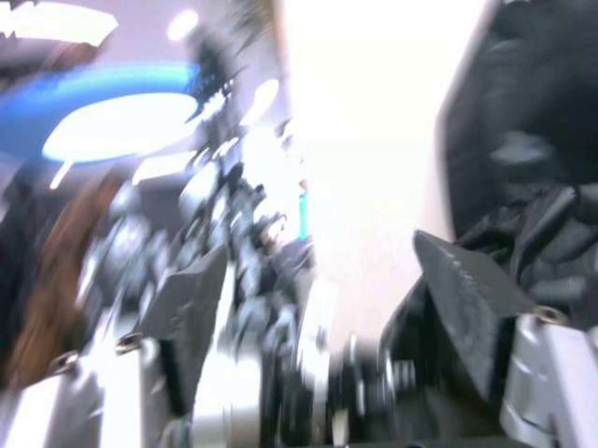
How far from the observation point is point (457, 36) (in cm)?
45.8

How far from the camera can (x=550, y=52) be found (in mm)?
351

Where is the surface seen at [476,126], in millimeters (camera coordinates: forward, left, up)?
(421, -249, 107)

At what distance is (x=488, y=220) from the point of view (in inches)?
16.23

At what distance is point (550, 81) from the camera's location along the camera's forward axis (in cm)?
35.3

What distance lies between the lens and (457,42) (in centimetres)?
45.8

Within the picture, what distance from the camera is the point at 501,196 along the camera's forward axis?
1.308 feet

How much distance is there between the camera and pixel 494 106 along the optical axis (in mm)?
400

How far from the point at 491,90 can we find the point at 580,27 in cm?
9.3

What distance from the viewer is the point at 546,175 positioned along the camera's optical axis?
1.189 feet

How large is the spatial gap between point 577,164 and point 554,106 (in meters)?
0.06

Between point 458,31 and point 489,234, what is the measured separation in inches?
9.36

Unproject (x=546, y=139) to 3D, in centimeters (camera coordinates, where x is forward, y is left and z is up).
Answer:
(36.0, -29.8, 8.0)

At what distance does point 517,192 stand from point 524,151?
0.129 ft

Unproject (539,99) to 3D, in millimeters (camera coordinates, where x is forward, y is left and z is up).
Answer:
(363, -292, 117)

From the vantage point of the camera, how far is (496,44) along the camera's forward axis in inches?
15.52
